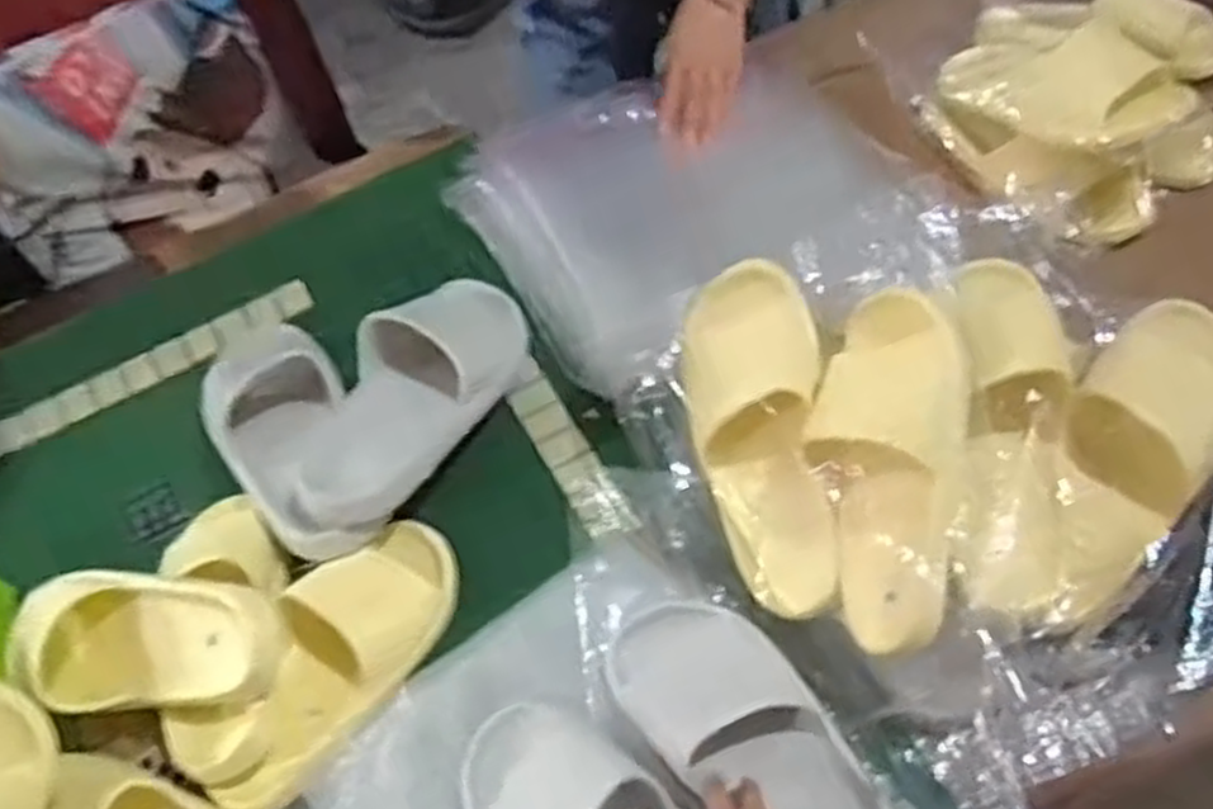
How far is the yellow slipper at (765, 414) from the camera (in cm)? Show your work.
Opposite edges: (743, 260), (772, 614)
Actual span across the view ~ 26.7 cm
Apparent span = sqrt((772 - 743)**2 + (614 - 260)**2) = 355 px
Focal length ~ 1000 px
Depth = focal length * actual span / apparent span = 1000 * 26.7 / 355 = 75.2 cm
